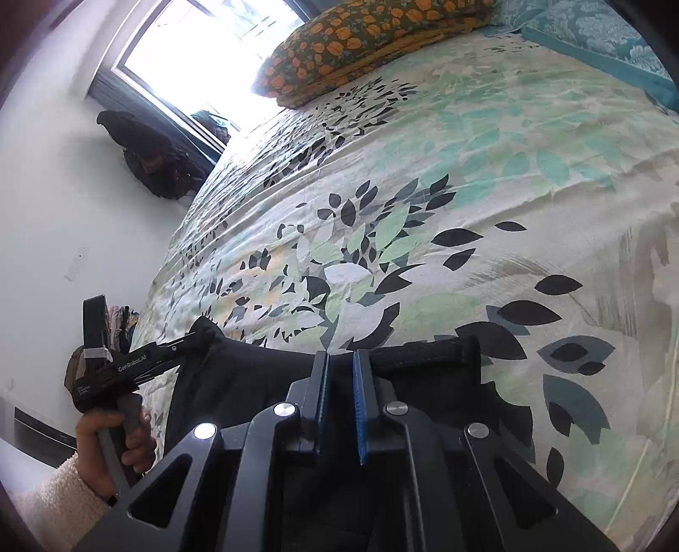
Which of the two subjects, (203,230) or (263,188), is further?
(203,230)

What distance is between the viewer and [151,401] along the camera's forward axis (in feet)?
1.133

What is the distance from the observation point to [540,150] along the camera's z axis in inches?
6.70

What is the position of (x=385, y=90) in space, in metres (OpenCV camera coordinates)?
(0.101, -0.486, 0.489)

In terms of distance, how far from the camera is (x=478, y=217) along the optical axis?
182 millimetres

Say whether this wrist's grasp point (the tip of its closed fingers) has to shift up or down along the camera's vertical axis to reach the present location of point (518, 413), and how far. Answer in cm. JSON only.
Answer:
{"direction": "down", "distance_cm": 2.8}

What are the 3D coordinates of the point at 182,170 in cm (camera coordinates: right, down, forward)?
(-154.2, -116.7, 196.2)

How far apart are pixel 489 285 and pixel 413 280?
0.188 feet

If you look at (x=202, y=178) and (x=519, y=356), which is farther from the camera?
(x=202, y=178)

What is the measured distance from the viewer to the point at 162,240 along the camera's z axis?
2004mm

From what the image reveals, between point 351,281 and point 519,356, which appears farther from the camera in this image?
point 351,281

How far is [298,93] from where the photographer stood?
749 mm

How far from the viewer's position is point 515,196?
0.169m

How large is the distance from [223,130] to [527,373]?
355.0 cm

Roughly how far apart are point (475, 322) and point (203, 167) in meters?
2.830

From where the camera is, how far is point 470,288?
0.519 ft

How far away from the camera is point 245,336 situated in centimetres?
27.3

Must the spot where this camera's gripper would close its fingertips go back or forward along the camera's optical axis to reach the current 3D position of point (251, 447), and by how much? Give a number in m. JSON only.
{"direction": "back", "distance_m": 0.070}

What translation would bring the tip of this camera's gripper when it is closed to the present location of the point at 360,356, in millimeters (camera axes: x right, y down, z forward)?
(7, -7, -13)

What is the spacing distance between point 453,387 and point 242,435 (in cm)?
10.4

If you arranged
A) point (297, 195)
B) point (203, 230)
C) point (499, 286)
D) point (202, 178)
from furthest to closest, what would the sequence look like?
point (202, 178) → point (203, 230) → point (297, 195) → point (499, 286)

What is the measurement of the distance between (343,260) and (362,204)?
78 millimetres

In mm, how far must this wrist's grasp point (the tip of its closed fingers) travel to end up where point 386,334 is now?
56

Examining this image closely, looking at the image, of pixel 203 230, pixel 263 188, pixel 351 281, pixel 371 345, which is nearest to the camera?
pixel 371 345

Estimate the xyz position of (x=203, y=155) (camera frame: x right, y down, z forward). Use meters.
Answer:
(-1.466, -1.426, 2.172)

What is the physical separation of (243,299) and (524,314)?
0.992 ft

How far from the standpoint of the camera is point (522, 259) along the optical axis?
0.143 meters
